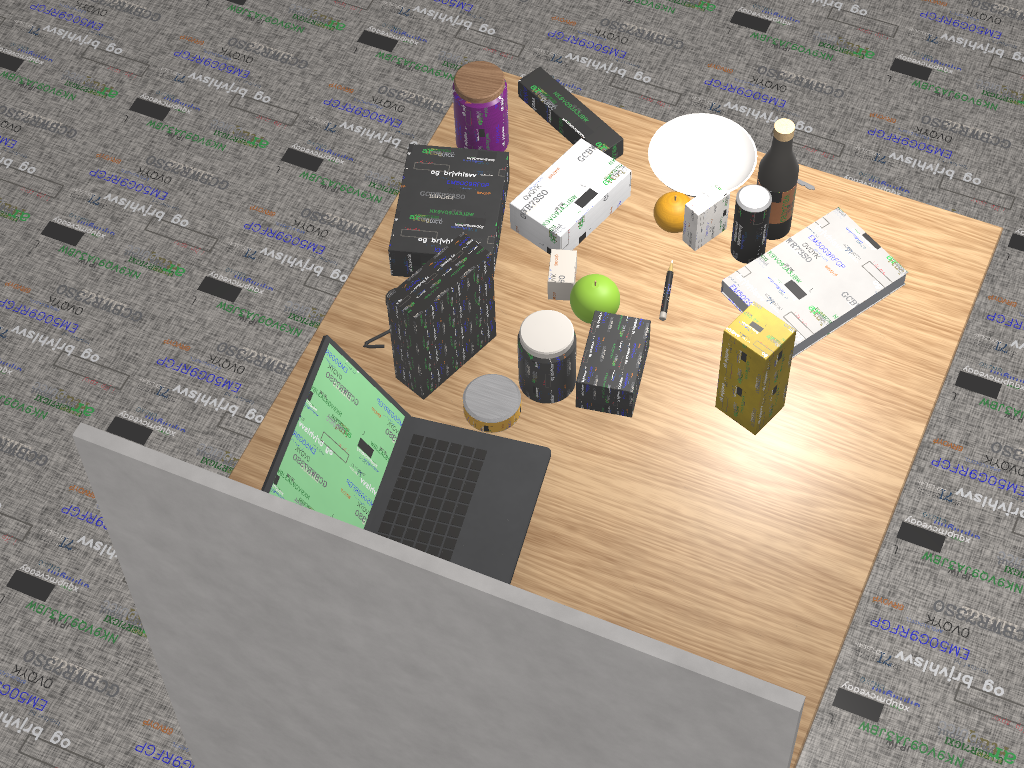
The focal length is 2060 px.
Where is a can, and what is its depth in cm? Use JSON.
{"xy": [492, 403], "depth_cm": 297.6}
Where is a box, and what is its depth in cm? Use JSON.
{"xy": [706, 216], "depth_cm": 311.4}
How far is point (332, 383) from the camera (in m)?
2.872
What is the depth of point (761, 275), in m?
3.100
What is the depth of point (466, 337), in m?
3.010
